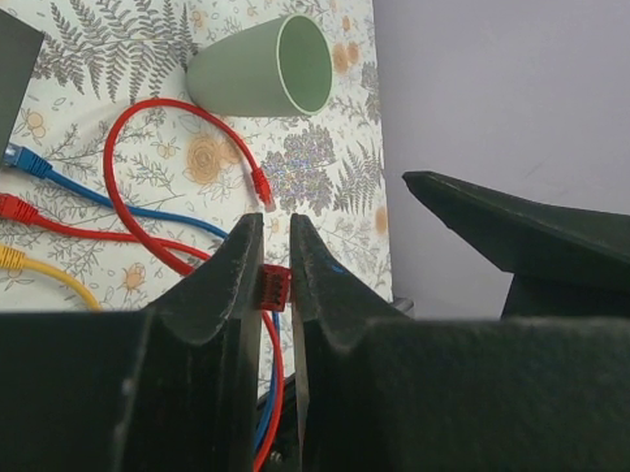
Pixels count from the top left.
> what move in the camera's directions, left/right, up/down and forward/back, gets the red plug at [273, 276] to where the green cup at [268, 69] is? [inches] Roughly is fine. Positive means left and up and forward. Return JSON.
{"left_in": 0, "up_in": 4, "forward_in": 8}
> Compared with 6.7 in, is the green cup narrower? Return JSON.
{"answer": true}
